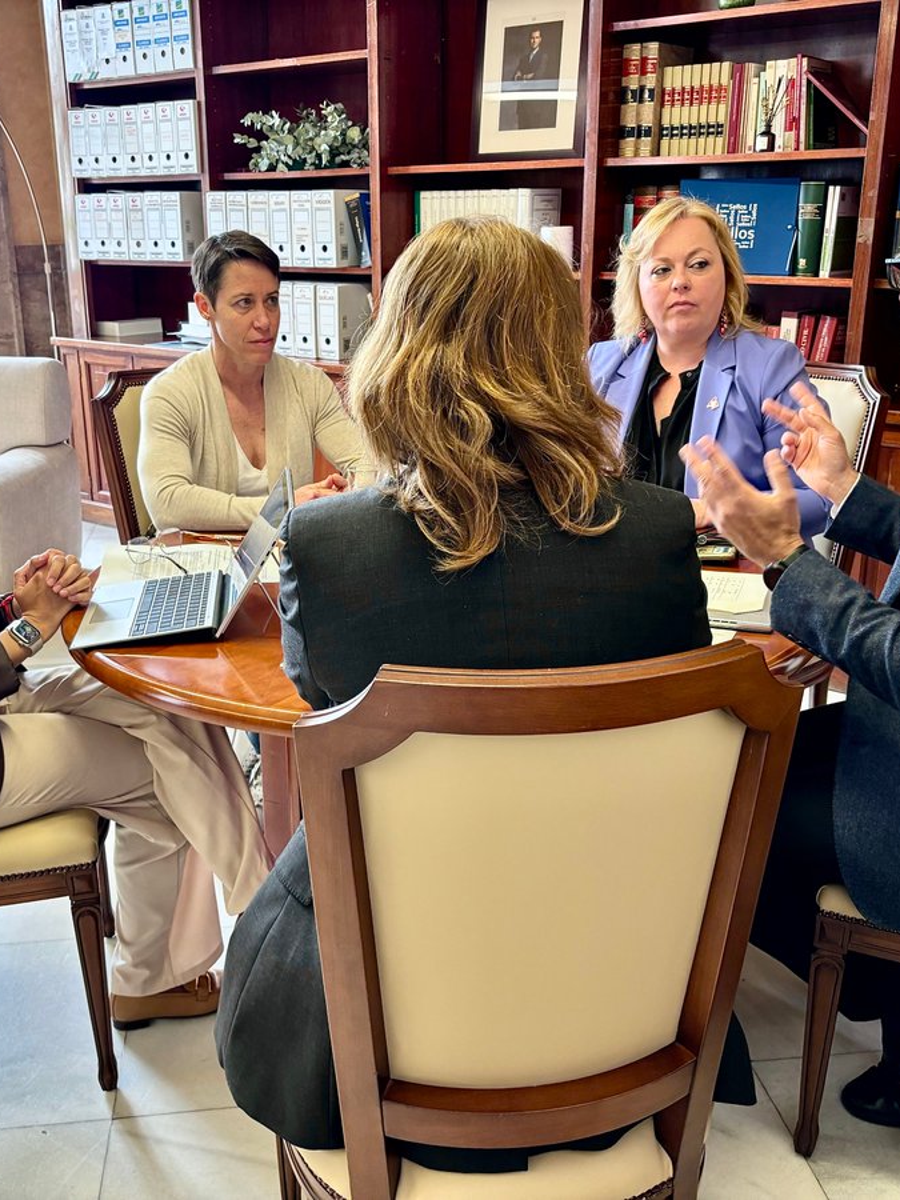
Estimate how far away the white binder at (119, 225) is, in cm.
484.0
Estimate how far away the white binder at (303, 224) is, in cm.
434.0
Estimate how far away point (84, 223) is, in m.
4.957
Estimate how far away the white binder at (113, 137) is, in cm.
474.2
